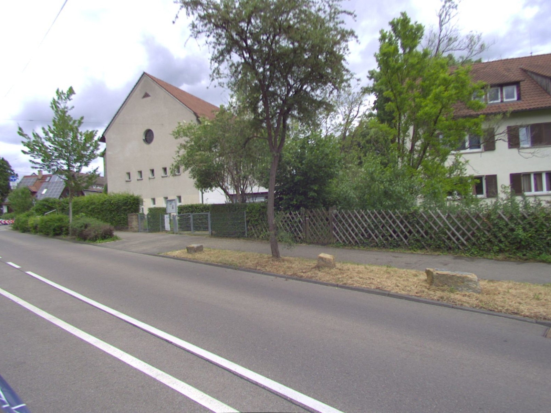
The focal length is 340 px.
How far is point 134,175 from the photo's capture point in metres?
35.1

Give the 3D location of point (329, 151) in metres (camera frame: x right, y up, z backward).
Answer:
(1.87, 1.89, -12.13)

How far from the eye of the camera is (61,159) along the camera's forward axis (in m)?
19.3

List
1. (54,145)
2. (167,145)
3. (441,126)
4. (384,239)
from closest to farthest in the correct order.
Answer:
1. (384,239)
2. (441,126)
3. (54,145)
4. (167,145)

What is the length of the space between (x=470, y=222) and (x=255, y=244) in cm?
711

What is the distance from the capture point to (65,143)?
18163 millimetres

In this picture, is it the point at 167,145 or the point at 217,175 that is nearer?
the point at 217,175

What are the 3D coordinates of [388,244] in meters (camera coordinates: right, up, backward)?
(3.36, -1.09, -10.34)

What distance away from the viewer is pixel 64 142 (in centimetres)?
1786

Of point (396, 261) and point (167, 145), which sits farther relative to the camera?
point (167, 145)

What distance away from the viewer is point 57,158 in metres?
18.1

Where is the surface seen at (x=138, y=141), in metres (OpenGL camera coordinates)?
(-14.12, 6.47, -34.92)

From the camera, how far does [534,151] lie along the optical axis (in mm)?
21660

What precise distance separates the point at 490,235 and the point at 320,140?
5.87 meters

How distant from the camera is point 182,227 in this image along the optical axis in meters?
21.3

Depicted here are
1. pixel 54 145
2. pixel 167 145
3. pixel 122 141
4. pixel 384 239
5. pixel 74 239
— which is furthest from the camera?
pixel 122 141

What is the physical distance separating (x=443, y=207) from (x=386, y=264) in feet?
10.1

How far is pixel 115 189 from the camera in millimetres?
36184

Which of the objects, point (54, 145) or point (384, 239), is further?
point (54, 145)

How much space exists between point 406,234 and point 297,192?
13.8 feet

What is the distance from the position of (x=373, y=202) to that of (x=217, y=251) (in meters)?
5.34

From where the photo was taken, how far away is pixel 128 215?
71.4ft

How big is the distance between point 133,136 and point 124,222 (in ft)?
52.1
